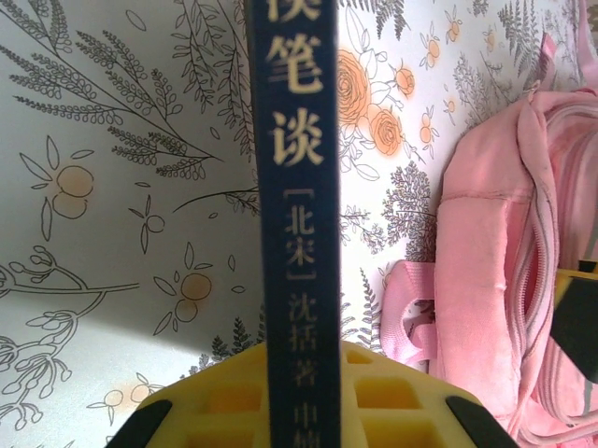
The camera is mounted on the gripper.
(1) What's the z-distance of the backpack at (486, 280) from the camera? Reply in plain English.
Solution: Roughly 0.211 m.
(2) Could you estimate how far point (297, 206) is from the camera? Reply in plain English.
Solution: Approximately 0.049 m.
(3) Check the photo: how much farther is point (547, 324) than point (247, 273)? Reply in plain English.
Solution: It's 0.049 m deeper.
(4) Find the depth of point (201, 19). Reply in plain English.
Solution: Its depth is about 0.144 m.
(5) Measure the backpack at (486, 280) to point (362, 126), straight line. Reply in plain English.
Solution: Close to 0.115 m.
(6) Is it more than 0.3 m from the camera to point (21, 208)?
Solution: no
(7) What is the distance between the camera and point (362, 126)? Reply in plain English.
Solution: Roughly 0.206 m.
